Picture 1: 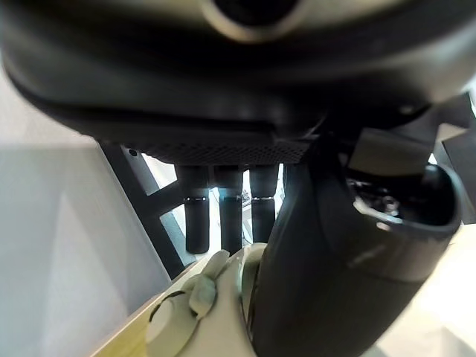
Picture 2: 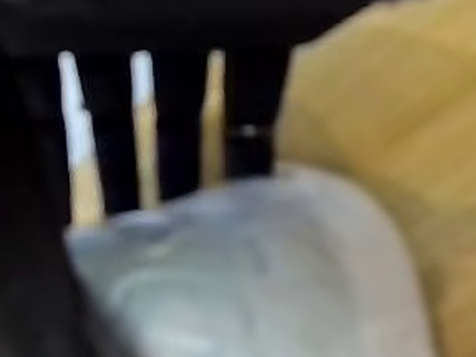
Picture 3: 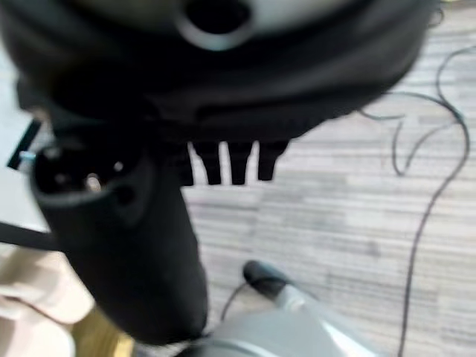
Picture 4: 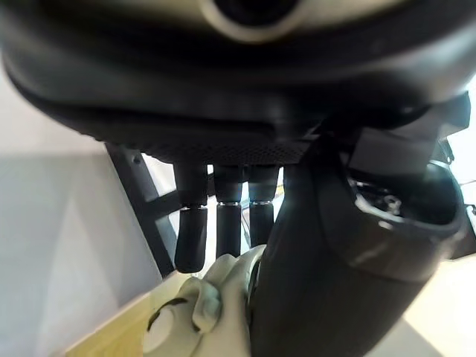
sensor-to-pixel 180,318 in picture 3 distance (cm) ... 8.9
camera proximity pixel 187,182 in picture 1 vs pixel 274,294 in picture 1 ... pixel 274,294 in picture 1
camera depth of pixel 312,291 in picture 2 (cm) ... 10.1
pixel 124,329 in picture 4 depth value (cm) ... 17.0
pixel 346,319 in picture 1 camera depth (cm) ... 6.1
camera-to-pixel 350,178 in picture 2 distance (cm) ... 16.6
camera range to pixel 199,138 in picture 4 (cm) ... 6.5
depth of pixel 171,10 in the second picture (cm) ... 5.8
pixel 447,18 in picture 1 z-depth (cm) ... 4.0
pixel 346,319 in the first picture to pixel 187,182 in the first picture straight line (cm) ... 10.7
